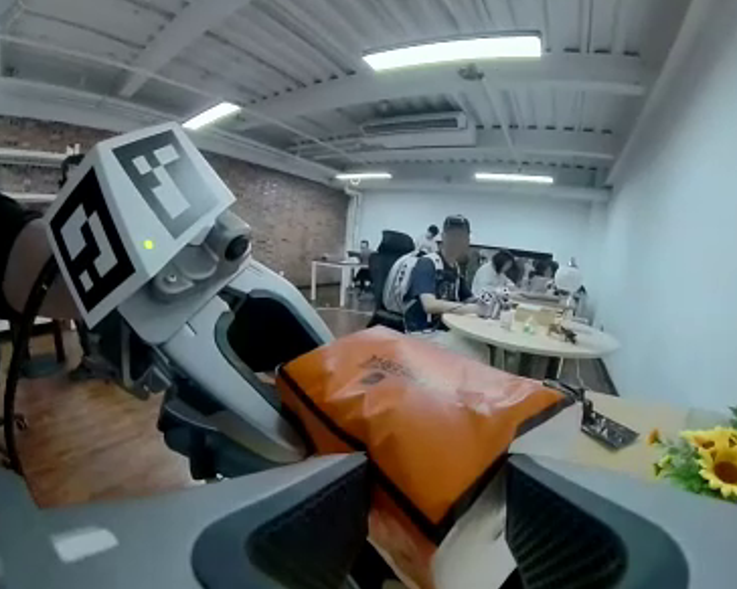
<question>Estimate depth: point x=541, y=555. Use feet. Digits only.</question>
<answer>0.2</answer>
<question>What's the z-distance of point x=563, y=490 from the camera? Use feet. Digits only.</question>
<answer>0.2</answer>
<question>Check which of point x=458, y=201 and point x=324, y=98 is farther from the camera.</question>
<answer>point x=458, y=201</answer>
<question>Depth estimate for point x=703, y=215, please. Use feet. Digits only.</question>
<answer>3.2</answer>
